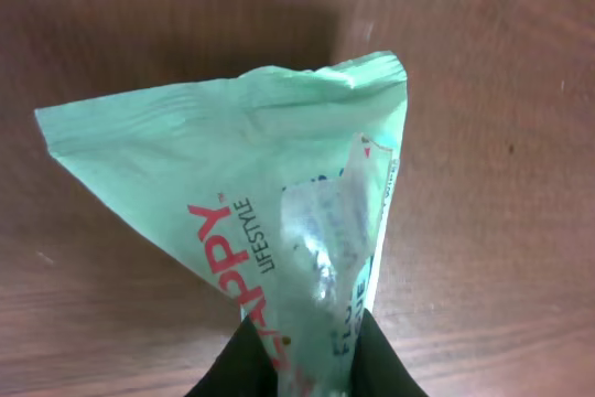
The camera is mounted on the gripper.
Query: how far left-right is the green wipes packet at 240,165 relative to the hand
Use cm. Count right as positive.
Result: -1.6
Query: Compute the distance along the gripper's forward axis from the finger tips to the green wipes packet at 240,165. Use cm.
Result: 1.0
